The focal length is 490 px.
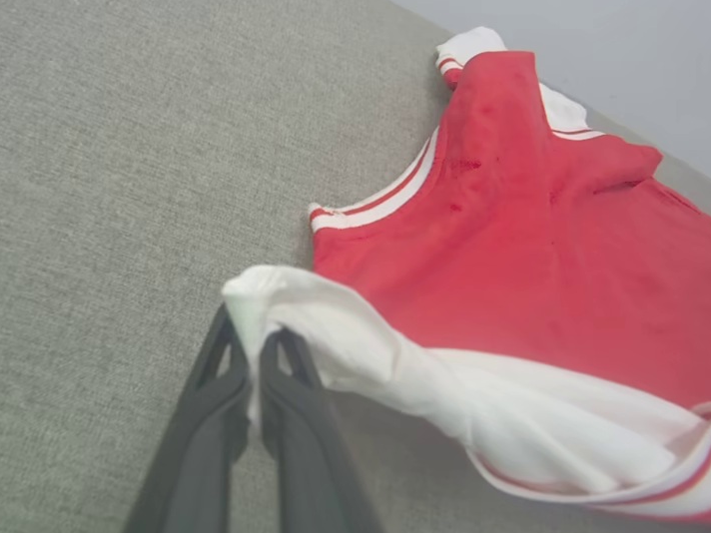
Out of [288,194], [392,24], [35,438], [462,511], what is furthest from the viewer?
[392,24]

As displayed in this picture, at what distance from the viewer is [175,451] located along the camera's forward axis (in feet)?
0.209

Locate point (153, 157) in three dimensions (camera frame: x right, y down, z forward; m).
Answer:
(-0.082, -0.045, 0.189)

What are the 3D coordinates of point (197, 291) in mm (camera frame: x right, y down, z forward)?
(-56, 9, 169)

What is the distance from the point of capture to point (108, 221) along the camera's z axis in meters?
0.165

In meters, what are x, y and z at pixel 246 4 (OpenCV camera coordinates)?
(-0.067, -0.162, 0.296)

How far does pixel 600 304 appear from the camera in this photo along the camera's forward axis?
0.287 metres

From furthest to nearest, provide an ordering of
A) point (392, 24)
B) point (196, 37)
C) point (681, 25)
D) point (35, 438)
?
point (681, 25) → point (392, 24) → point (196, 37) → point (35, 438)

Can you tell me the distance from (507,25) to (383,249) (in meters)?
0.543

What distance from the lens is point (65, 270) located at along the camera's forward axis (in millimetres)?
150

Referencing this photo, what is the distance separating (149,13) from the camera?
0.804 ft

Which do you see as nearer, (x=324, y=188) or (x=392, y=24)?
(x=324, y=188)

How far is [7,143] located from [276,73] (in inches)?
5.66

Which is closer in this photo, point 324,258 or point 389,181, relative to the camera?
point 324,258

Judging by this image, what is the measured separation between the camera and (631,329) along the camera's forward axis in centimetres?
28.5

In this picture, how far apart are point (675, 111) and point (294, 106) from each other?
66.9 centimetres

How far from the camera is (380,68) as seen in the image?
1.056ft

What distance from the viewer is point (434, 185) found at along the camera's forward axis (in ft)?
0.807

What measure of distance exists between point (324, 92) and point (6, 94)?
15.8cm

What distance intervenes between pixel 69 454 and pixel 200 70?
186 mm

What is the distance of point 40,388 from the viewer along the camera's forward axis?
0.429ft

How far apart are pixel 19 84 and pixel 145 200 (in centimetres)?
7.5

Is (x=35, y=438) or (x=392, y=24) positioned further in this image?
(x=392, y=24)
